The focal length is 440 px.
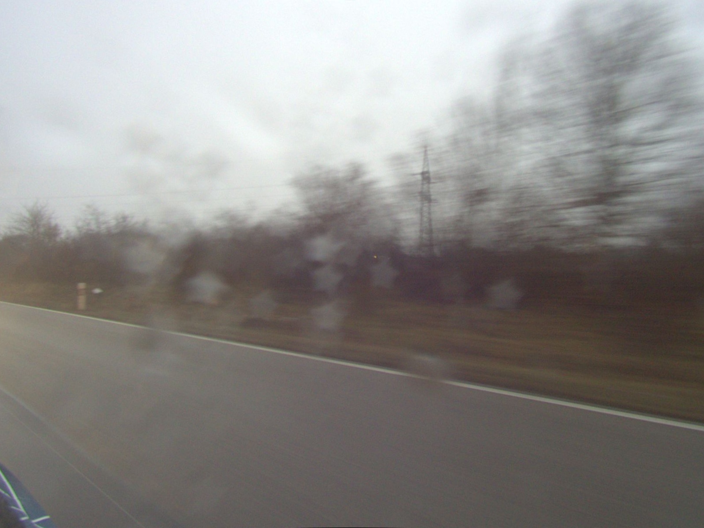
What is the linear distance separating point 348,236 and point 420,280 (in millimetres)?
3354

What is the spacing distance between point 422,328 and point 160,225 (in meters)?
22.9

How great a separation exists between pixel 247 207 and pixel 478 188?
381 inches

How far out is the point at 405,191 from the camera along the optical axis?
12.8 meters

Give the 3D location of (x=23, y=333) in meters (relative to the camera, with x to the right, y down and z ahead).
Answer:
(-8.15, 1.68, 10.92)

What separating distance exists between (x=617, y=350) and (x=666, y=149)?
576 cm

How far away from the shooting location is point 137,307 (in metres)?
18.9

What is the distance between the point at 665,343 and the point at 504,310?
2.90 metres

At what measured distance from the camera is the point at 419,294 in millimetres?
10998

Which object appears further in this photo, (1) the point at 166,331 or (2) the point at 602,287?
(1) the point at 166,331

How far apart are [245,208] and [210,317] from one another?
217 inches

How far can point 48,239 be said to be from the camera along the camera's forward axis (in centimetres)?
3567

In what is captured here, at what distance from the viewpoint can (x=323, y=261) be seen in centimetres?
1336

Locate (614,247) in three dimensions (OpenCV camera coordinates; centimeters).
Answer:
(496, -30, 830)

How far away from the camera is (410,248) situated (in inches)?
443

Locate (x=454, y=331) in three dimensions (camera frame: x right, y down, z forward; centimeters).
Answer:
(217, 139, 929)

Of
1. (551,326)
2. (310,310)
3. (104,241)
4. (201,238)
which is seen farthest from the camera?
(104,241)

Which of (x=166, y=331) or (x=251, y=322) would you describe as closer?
(x=166, y=331)

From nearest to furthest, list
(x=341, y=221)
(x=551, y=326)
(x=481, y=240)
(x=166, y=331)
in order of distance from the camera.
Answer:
(x=551, y=326) → (x=481, y=240) → (x=166, y=331) → (x=341, y=221)

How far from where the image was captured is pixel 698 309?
7.31 meters

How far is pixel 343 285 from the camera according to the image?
43.3 ft

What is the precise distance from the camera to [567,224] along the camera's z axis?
902cm

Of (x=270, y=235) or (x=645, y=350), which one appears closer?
(x=645, y=350)
